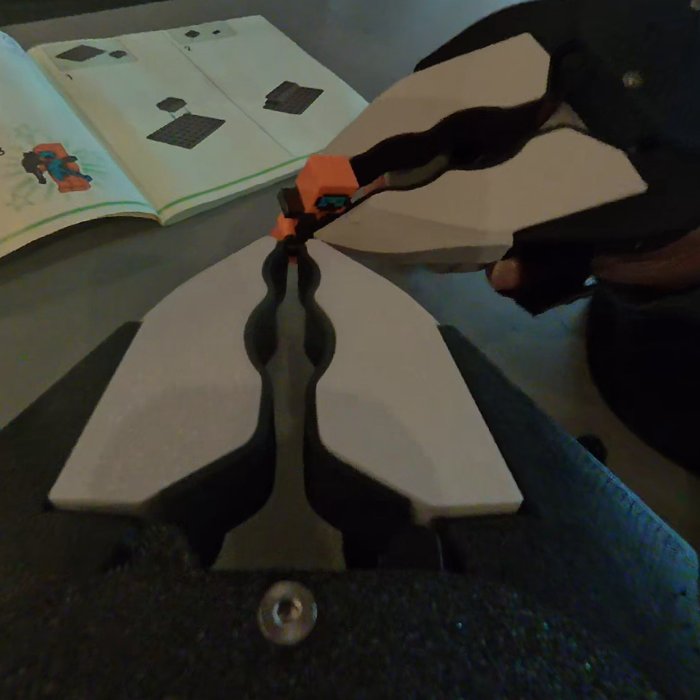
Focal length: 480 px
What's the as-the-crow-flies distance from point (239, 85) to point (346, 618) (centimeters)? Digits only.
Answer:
35.6
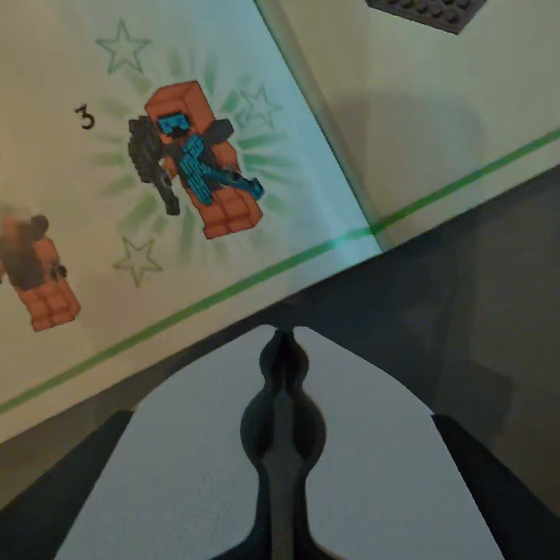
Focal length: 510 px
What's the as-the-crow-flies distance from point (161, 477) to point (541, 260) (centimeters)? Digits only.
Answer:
12.7
